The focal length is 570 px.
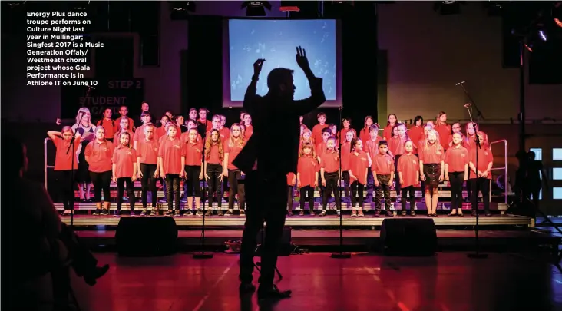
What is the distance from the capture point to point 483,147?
1039cm

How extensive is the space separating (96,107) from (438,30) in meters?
8.85

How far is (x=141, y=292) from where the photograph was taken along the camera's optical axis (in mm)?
4980

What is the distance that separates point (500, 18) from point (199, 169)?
9308 mm

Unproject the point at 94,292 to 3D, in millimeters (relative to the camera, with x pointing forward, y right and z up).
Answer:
(5008, -1646, -1208)

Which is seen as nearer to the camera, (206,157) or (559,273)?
(559,273)

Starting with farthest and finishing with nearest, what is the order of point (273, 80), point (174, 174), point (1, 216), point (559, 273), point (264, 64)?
point (264, 64) → point (174, 174) → point (559, 273) → point (273, 80) → point (1, 216)

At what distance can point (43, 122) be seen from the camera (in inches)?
550

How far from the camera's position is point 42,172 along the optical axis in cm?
1384

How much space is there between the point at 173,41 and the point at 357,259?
363 inches

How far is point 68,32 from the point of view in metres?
12.8

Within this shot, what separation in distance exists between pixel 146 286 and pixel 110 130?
696 centimetres

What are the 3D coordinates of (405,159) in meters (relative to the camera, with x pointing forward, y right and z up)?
(10.08, 2.22, -0.07)

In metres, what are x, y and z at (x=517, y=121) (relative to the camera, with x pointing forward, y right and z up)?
(14.57, 6.09, 0.87)

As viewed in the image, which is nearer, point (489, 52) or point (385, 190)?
point (385, 190)

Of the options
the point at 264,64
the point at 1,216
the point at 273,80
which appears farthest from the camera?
the point at 264,64

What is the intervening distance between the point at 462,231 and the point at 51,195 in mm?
8406

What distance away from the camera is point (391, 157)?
10.1 metres

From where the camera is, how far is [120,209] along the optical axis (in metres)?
10.0

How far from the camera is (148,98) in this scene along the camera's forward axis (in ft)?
46.8

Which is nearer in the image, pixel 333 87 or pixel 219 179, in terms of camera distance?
pixel 219 179

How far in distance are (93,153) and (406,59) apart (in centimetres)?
847

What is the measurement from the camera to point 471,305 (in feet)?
14.5
